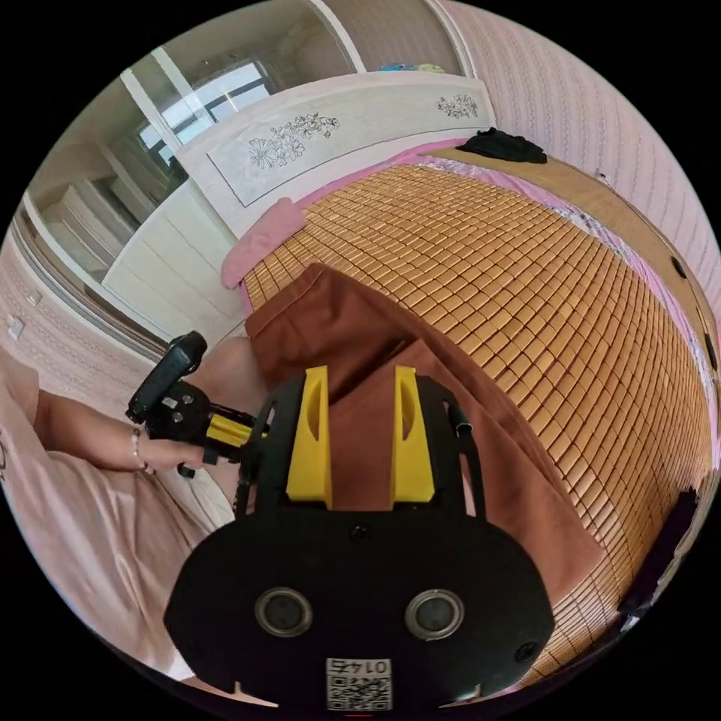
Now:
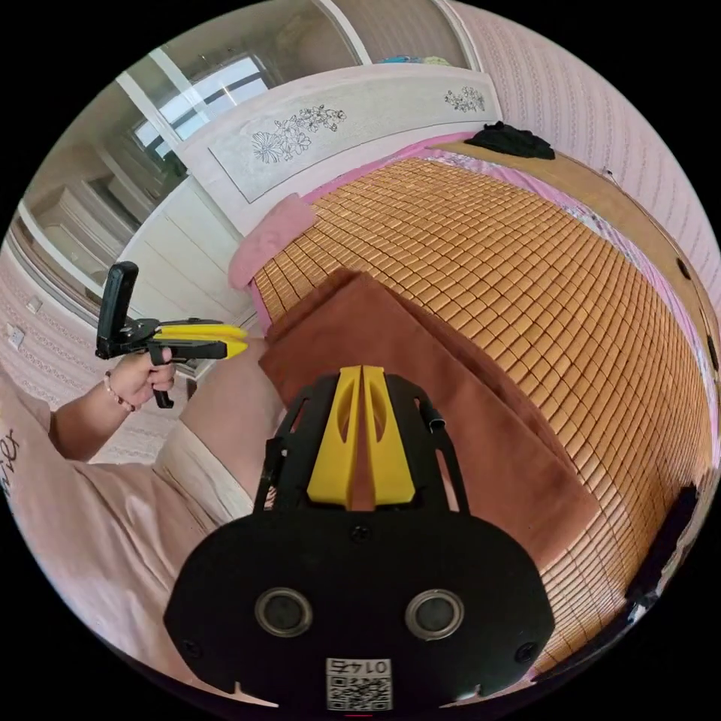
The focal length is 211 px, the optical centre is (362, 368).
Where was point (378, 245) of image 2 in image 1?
[361, 246]
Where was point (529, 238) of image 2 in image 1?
[511, 236]
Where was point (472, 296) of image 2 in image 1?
[449, 292]
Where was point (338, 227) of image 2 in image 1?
[325, 230]
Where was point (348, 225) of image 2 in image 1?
[335, 228]
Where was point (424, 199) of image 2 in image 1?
[410, 202]
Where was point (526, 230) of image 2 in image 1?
[510, 229]
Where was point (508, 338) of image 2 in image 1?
[484, 333]
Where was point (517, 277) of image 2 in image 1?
[497, 273]
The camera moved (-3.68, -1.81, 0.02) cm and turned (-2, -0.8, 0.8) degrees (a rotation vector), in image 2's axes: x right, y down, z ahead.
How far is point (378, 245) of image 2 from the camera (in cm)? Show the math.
Match in image 1: (361, 246)
Lens distortion: too large to triangulate
Estimated depth ≈ 41.2 cm
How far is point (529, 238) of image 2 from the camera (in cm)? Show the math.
Match in image 1: (511, 236)
Lens distortion: too large to triangulate
Estimated depth ≈ 31.2 cm
